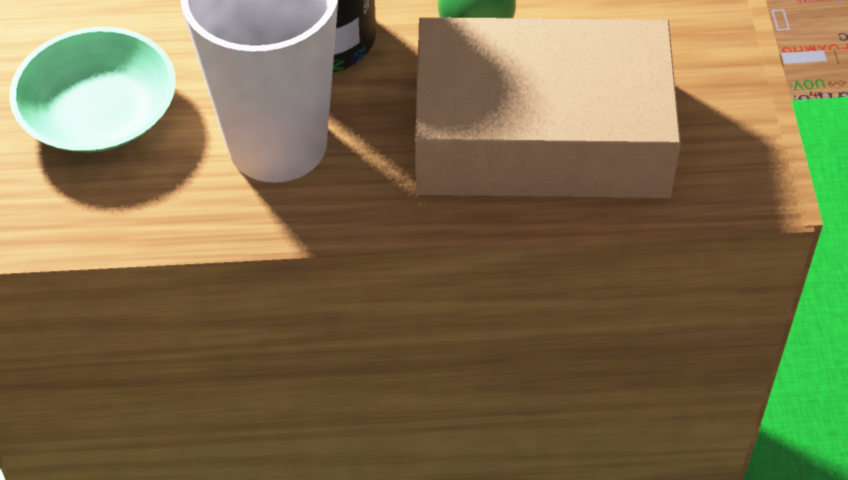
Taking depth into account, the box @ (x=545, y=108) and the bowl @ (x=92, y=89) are 24.5 cm apart.
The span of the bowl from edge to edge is 8.5 cm.
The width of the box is 12.9 cm.
